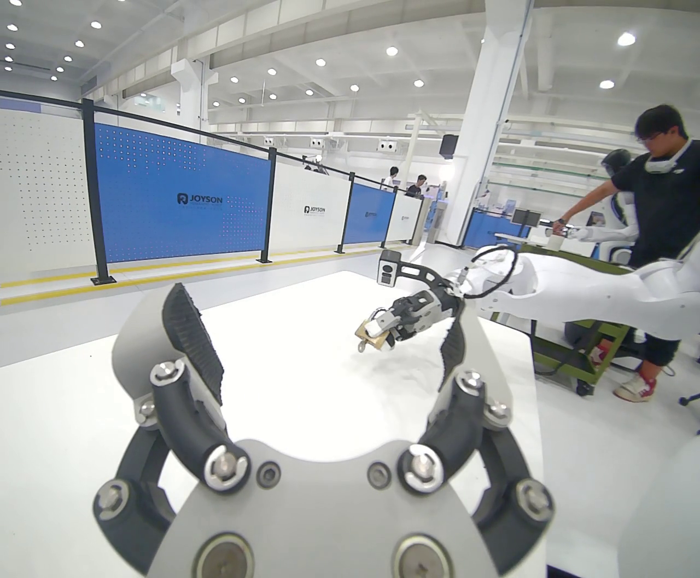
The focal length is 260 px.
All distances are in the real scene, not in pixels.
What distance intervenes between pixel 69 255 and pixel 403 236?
14.967ft

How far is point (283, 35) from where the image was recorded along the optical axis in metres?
4.67

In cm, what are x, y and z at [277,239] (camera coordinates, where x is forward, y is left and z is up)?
(293.3, 60.1, 59.3)

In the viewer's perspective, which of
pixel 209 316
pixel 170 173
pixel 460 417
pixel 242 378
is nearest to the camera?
pixel 460 417

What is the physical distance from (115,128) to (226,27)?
4803 mm

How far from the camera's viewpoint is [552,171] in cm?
442.6

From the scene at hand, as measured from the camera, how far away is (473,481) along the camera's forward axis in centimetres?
27.9

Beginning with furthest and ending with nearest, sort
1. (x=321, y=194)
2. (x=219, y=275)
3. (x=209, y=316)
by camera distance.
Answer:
(x=321, y=194) → (x=219, y=275) → (x=209, y=316)

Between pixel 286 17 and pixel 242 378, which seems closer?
pixel 242 378

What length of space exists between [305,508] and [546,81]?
622.1cm

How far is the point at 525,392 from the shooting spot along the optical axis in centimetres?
44.9

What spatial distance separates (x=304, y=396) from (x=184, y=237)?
2.20 metres

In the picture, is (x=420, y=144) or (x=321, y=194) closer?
(x=321, y=194)

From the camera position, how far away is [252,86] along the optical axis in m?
5.75

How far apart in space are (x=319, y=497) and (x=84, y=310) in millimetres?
2004

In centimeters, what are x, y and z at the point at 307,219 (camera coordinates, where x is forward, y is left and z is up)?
(314.7, 28.4, 87.3)

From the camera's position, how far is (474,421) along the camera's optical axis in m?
0.07

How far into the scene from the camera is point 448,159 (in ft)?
15.18

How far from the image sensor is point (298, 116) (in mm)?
5946

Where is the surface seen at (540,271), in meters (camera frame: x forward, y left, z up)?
(0.391, -0.323, 0.033)

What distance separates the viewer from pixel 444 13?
346.9cm

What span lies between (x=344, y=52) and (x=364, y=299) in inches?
239.46

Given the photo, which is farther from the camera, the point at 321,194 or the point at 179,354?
the point at 321,194
